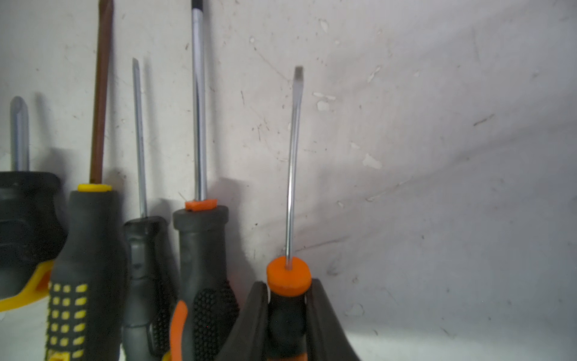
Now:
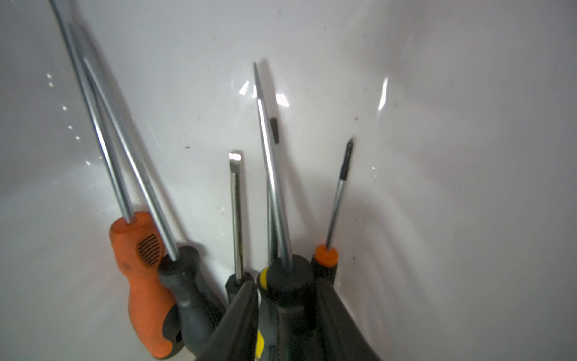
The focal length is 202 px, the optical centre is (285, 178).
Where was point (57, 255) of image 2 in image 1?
out of view
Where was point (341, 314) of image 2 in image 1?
on the gripper
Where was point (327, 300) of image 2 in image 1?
on the gripper
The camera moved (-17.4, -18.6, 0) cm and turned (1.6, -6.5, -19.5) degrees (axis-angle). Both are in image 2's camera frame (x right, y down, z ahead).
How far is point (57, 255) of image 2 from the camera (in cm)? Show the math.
In image 1: out of view, so can't triangulate
Depth ≈ 10.2 cm
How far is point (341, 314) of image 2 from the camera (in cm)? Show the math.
In image 1: it moves with the camera, so can't triangulate
Depth ≈ 7.2 cm
